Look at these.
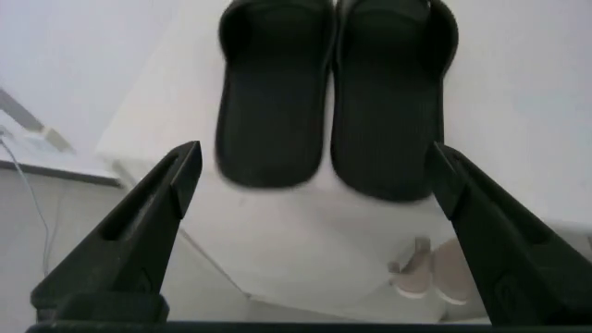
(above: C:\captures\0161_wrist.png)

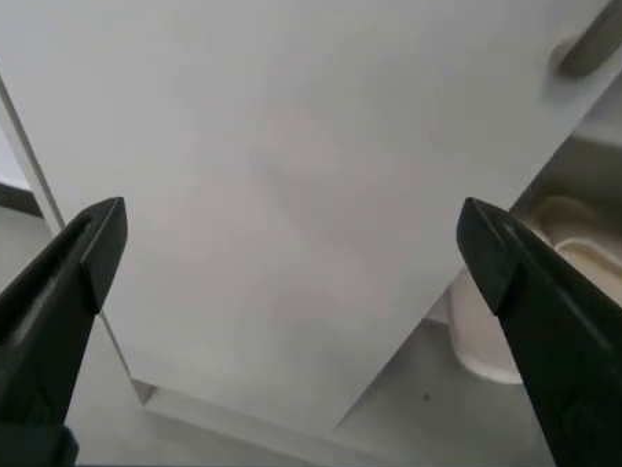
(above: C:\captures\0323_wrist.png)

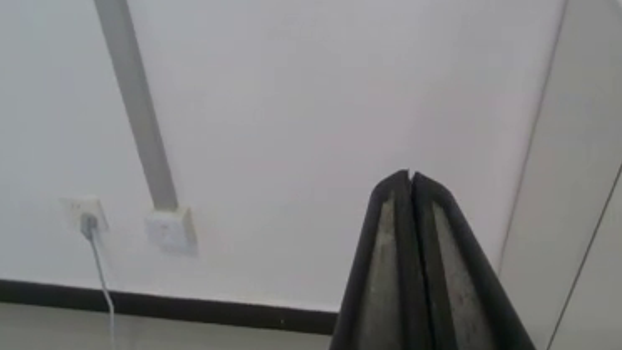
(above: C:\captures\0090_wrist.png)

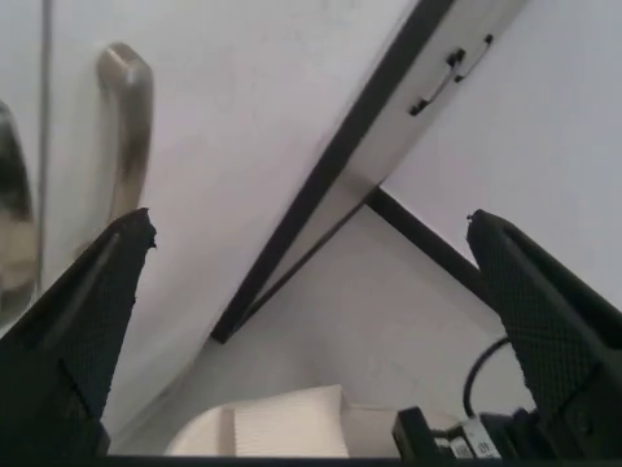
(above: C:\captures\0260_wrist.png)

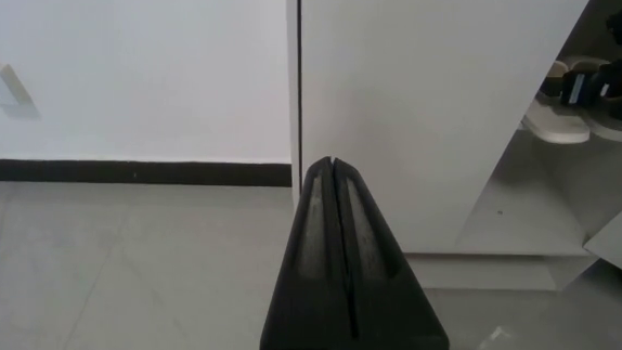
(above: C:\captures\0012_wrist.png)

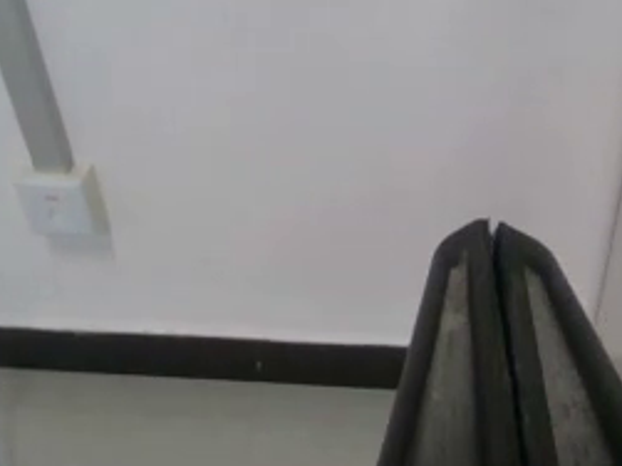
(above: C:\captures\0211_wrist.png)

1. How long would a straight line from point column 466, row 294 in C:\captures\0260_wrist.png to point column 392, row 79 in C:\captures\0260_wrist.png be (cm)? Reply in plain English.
Straight-line distance, point column 466, row 294 in C:\captures\0260_wrist.png to point column 392, row 79 in C:\captures\0260_wrist.png: 98.5 cm.
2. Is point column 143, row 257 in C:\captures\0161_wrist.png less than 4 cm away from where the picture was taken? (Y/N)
N
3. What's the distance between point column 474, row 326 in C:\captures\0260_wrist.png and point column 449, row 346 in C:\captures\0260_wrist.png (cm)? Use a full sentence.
From point column 474, row 326 in C:\captures\0260_wrist.png to point column 449, row 346 in C:\captures\0260_wrist.png it is 14.0 cm.
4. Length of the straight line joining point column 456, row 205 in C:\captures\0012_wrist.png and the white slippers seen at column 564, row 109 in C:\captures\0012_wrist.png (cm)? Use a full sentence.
The segment joining point column 456, row 205 in C:\captures\0012_wrist.png and the white slippers seen at column 564, row 109 in C:\captures\0012_wrist.png has a length of 14.9 cm.
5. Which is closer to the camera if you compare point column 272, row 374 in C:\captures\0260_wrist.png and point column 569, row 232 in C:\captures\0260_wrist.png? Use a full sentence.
Of point column 272, row 374 in C:\captures\0260_wrist.png and point column 569, row 232 in C:\captures\0260_wrist.png, the camera is closer to point column 272, row 374 in C:\captures\0260_wrist.png.
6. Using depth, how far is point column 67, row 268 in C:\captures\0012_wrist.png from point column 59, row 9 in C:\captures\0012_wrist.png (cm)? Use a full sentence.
The distance separating point column 67, row 268 in C:\captures\0012_wrist.png and point column 59, row 9 in C:\captures\0012_wrist.png is roughly 41.3 cm.
